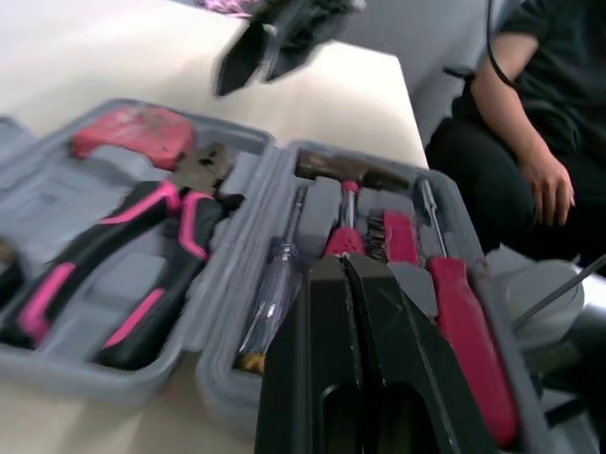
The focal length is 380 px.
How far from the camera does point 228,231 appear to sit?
17.9cm

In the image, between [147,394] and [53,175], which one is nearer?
[147,394]

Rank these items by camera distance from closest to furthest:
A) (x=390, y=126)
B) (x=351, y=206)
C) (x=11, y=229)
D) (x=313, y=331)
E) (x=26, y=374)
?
(x=313, y=331), (x=26, y=374), (x=11, y=229), (x=351, y=206), (x=390, y=126)

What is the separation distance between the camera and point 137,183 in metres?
0.21

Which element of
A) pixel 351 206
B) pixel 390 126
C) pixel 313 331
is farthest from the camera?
pixel 390 126

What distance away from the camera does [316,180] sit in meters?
0.24

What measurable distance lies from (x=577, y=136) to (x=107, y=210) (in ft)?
3.46

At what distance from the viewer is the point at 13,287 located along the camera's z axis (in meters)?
0.14

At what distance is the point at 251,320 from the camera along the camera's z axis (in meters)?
0.15

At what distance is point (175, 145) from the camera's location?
0.763 ft

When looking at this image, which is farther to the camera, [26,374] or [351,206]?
[351,206]

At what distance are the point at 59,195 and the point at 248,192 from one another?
95 mm

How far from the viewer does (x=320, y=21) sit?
0.24m

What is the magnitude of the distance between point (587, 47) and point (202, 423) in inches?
44.09

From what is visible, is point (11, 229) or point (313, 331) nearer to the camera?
point (313, 331)

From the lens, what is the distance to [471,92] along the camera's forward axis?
3.509 ft

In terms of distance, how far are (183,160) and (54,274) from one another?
0.10 metres

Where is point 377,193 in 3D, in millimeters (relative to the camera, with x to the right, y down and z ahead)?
(47, -20, 235)

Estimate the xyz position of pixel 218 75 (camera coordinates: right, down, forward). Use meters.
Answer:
(-0.058, -0.104, 0.261)

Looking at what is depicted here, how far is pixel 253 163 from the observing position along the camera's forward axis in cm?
23.7

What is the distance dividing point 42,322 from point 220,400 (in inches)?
2.63

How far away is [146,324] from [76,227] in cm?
7.4

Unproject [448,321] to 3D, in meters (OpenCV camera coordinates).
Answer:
(0.062, 0.040, 0.160)
